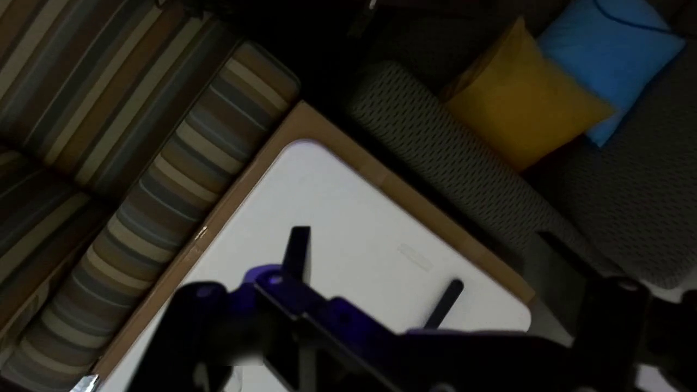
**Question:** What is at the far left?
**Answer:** It is a piece of upholstered seating with multicoloured stripes.

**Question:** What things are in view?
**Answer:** There is a striped sofa, a dark grey couch, yellow and blue cushions, a white board with a brown border, a dark stick-like object and part of a dark gripper.

**Question:** Which of the spot at pixel (x=88, y=248) and the spot at pixel (x=616, y=203) is the camera farther from?
**Answer:** the spot at pixel (x=616, y=203)

**Question:** Between the dark couch at (x=436, y=141) and the spot at pixel (x=616, y=203), what's the distance?
**Answer:** 40 cm

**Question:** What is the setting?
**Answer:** It is a dimly lit indoor seating area, like a living room or lounge.

**Question:** What's the depth of the spot at pixel (x=83, y=206) in this frame?
**Answer:** 78 cm

**Question:** Which has the larger depth value, the dark couch at (x=436, y=141) or the spot at pixel (x=306, y=366)?
**Answer:** the dark couch at (x=436, y=141)

